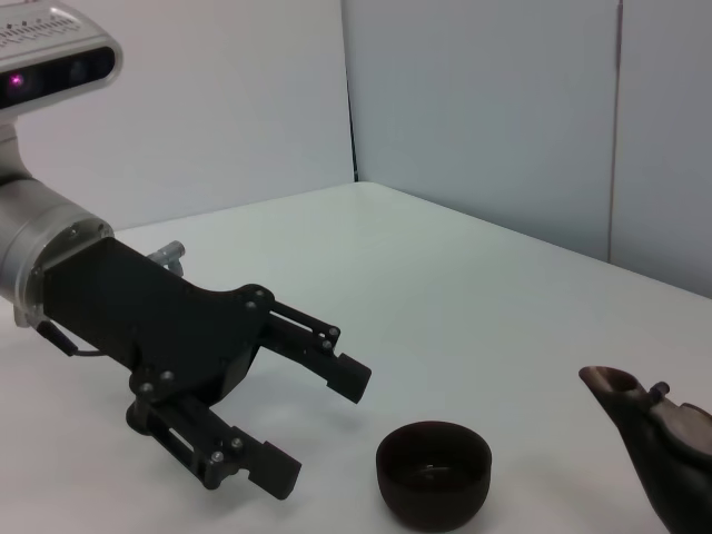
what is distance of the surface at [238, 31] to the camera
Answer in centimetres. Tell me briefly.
That's 76.7 cm.
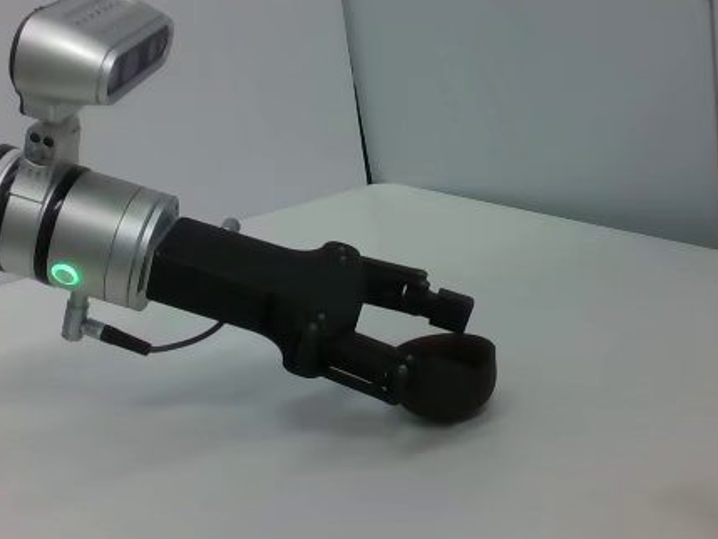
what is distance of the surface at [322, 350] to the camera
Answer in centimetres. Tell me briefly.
That's 44.4 cm.
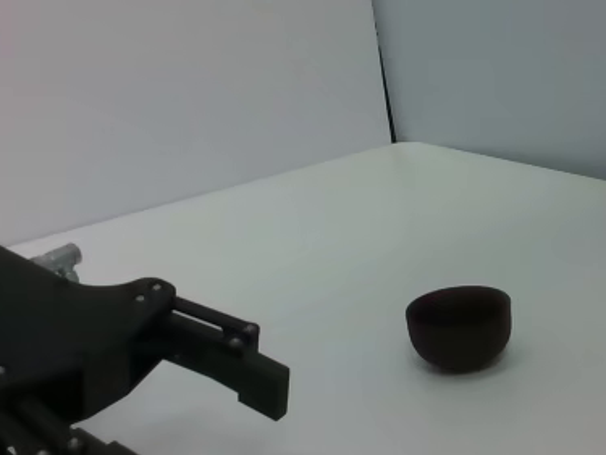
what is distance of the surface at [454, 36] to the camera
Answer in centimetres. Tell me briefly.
That's 85.2 cm.
